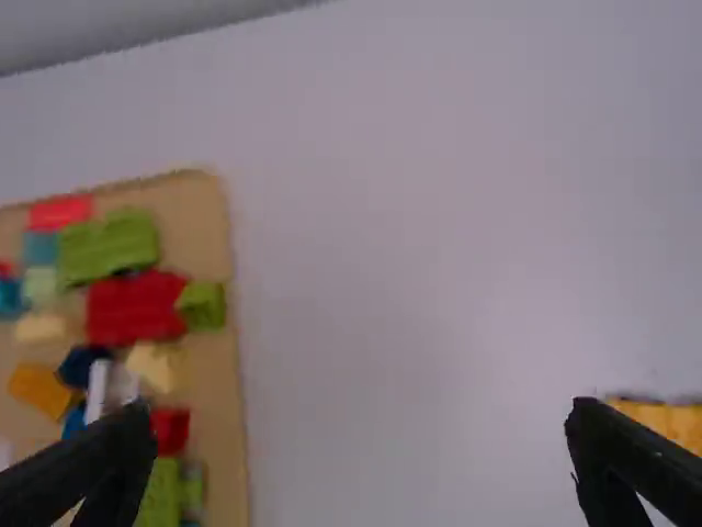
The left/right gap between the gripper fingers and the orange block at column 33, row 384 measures 29.3 centimetres left.
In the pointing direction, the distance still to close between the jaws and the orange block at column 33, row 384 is 22.5 centimetres.
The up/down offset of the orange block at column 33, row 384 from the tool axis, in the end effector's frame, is 18.8 centimetres down.
